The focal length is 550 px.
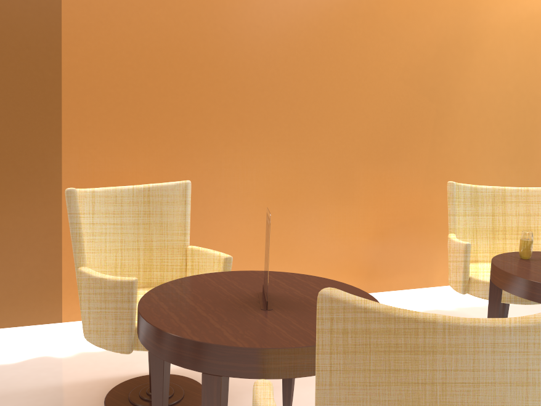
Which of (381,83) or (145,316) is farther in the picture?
(381,83)

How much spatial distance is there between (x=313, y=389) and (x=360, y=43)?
2.36 meters

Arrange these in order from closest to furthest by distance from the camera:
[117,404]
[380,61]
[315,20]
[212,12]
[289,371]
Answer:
[289,371], [117,404], [212,12], [315,20], [380,61]

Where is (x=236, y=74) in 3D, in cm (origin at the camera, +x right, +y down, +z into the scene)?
(-22, -83, 353)

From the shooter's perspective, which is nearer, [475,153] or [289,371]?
[289,371]

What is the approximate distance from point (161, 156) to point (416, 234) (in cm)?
208

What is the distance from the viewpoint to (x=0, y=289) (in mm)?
3180

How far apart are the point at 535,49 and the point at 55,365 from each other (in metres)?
4.26

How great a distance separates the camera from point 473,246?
3704 millimetres

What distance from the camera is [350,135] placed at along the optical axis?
3912mm

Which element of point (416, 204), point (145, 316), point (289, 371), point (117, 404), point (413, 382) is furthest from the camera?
point (416, 204)

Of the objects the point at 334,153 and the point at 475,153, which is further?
the point at 475,153

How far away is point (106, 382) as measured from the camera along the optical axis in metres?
2.80

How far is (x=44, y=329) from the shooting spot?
341cm

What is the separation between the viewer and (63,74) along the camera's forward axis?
3148mm

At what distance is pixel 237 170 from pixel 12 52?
147 centimetres

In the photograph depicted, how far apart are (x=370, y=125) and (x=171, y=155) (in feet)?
4.83

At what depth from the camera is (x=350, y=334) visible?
96cm

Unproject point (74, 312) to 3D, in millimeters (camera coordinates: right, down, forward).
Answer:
(-1183, 661, 3353)

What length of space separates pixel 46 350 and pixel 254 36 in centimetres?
228

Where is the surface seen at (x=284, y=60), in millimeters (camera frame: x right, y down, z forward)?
(93, -954, 3642)

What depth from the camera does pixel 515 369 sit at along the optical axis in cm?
95

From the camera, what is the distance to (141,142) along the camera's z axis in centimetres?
336
